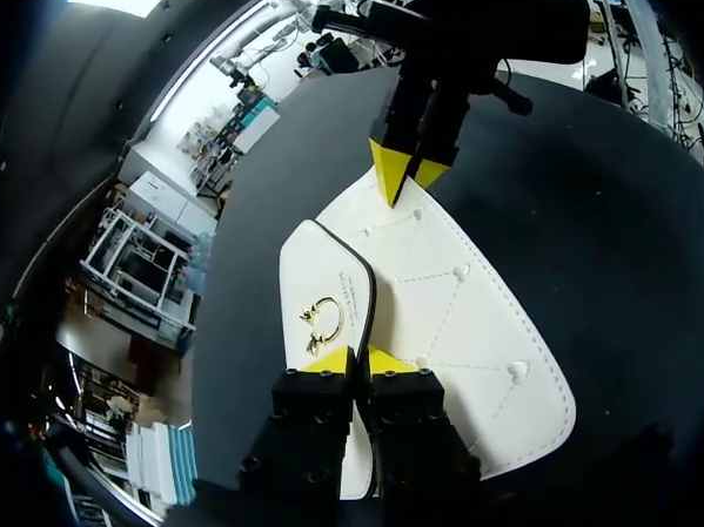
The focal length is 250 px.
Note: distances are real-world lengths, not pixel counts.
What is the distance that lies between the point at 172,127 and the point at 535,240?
6.25 metres

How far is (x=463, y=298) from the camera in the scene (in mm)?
96

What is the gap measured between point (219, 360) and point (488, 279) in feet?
1.18

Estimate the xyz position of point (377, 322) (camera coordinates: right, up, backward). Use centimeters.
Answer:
(1.3, -3.0, -12.5)

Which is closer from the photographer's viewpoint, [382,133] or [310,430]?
[310,430]

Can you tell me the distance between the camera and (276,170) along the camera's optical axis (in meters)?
0.57

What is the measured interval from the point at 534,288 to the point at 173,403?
4.00 m

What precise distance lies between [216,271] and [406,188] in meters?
0.49

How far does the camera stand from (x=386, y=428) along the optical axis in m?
0.06

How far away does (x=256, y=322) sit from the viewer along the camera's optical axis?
0.29 metres

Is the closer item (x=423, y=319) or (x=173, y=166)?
(x=423, y=319)

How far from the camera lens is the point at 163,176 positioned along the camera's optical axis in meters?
3.78

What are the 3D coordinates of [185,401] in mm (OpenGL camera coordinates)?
(-2060, -1700, -2190)

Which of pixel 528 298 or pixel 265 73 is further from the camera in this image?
pixel 265 73

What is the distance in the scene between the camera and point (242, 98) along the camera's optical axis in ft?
12.20

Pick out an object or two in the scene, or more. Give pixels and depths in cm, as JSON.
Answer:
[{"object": "white bag", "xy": [463, 324], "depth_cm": 9.3}, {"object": "small gold clasp", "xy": [323, 322], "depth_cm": 13.5}]

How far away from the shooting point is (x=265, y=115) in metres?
1.23

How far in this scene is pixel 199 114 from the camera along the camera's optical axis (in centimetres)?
384.4
